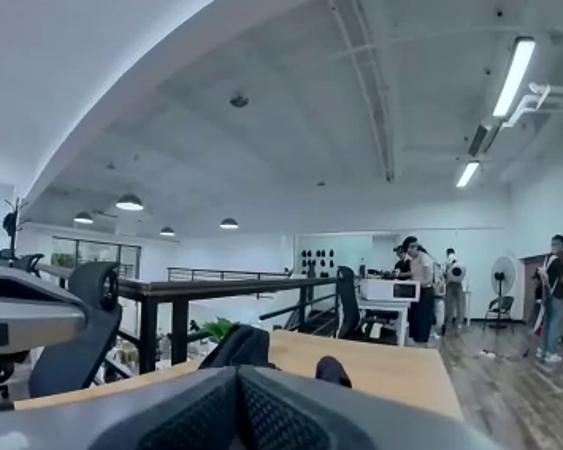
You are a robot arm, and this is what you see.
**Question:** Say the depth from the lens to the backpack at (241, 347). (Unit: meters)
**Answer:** Around 0.41 m.

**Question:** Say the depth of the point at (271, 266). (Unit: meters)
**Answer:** Around 5.71 m.

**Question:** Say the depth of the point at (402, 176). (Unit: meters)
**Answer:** Around 5.76 m.

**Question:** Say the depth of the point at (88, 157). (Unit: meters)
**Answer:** Around 4.29 m.

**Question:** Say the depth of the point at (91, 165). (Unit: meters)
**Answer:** Around 4.62 m.

